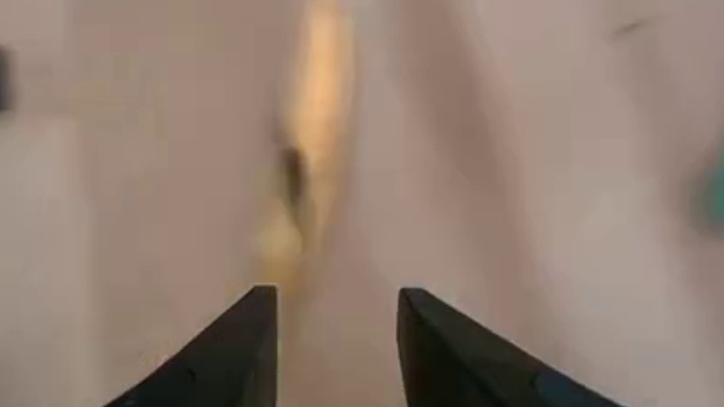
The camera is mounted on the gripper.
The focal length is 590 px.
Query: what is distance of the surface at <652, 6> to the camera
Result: 7.3 in
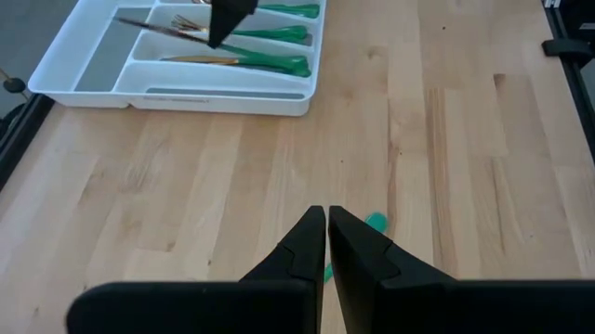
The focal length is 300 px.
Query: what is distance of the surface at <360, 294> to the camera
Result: 2.8 in
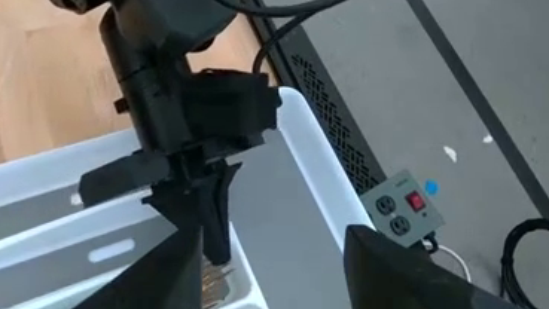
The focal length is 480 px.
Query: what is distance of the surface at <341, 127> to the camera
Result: 35.5 in
